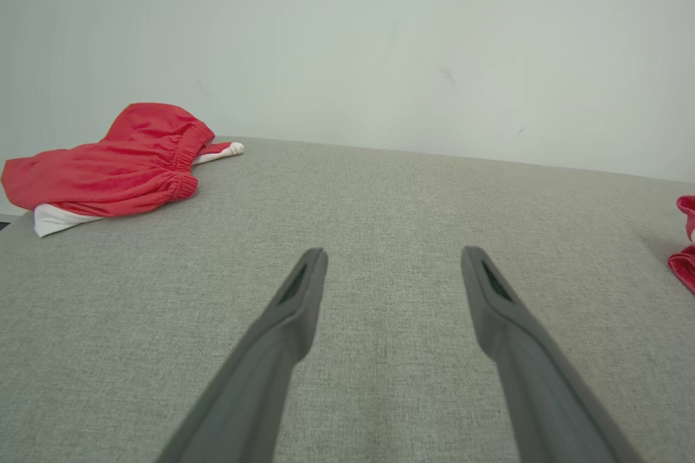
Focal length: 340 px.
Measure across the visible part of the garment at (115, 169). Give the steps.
Actual size ≈ 17.6 cm
Opposite edges: (30, 209), (208, 128)
Size in pixels = √((208 - 30)² + (209 - 128)²) = 196 px
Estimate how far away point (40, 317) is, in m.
0.20
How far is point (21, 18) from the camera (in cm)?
50.9
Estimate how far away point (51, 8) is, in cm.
50.4
